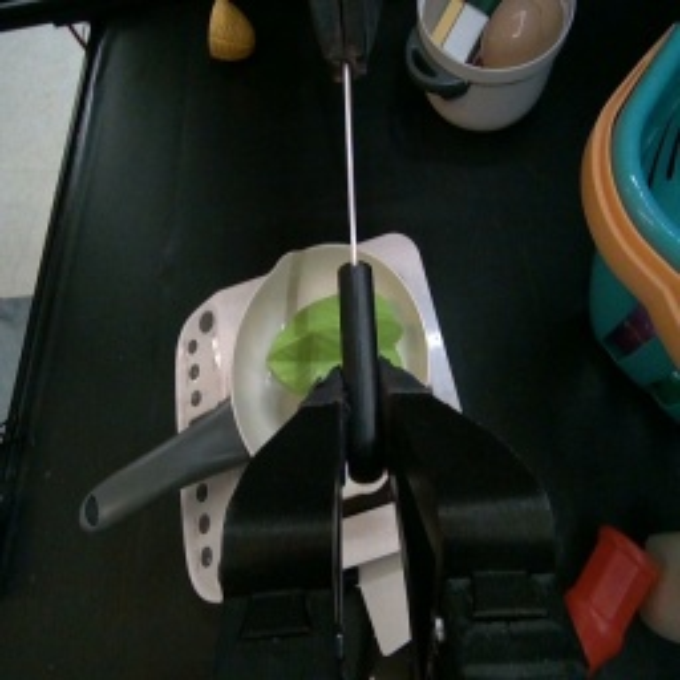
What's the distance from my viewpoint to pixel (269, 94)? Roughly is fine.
41 centimeters
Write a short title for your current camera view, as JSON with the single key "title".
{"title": "Gripper Holding a Tool Over a Pan"}
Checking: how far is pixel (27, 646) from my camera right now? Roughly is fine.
27 centimeters
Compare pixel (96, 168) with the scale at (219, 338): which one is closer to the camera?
the scale at (219, 338)
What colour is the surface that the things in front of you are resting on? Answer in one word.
Black
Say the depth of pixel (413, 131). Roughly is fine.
35 centimeters
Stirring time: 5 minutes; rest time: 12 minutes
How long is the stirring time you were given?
5 minutes
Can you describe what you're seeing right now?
My black gripper is holding a thin metal rod-like tool with a black handle above a pale pan with a green leaf-shaped item in it, with a pot, a teal and orange basket and other toy-like items around it on a dark surface.
